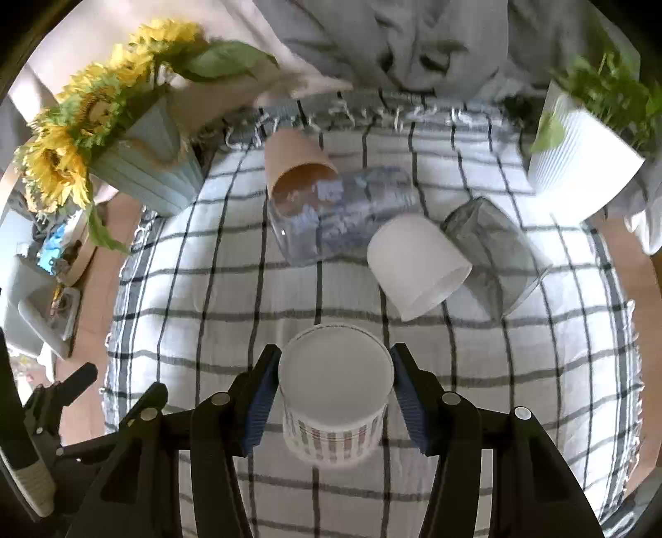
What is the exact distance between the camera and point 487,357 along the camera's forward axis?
188mm

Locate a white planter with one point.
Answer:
(579, 162)

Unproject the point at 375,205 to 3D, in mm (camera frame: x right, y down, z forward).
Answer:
(32, -62, 193)

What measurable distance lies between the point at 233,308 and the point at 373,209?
0.16 meters

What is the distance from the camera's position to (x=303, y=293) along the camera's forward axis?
23.7cm

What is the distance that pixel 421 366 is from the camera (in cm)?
19.6

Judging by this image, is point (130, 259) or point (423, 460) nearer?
point (423, 460)

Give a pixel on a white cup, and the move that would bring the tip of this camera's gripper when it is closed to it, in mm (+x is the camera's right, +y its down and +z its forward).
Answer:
(418, 267), offset (55, -48, 35)

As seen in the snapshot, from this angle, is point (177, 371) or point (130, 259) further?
point (130, 259)

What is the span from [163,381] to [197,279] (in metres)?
0.12

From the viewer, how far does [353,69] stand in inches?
11.00

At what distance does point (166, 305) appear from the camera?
25.6 cm

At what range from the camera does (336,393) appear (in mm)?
95

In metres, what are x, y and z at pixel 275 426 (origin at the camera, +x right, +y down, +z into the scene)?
(-0.051, 0.123, 0.193)

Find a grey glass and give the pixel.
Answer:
(492, 248)

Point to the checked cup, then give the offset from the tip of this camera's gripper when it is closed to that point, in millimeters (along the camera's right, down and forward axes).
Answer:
(334, 393), offset (-1, 7, -34)

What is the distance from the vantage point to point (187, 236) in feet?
0.96

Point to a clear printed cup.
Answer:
(344, 211)

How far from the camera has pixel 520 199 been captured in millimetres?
242

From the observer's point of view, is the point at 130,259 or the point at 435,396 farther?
the point at 130,259

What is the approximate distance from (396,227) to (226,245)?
194 mm

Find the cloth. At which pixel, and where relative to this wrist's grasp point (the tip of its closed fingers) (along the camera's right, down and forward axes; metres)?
(232,298), offset (-0.105, -0.022, 0.116)

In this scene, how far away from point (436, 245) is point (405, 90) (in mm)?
290
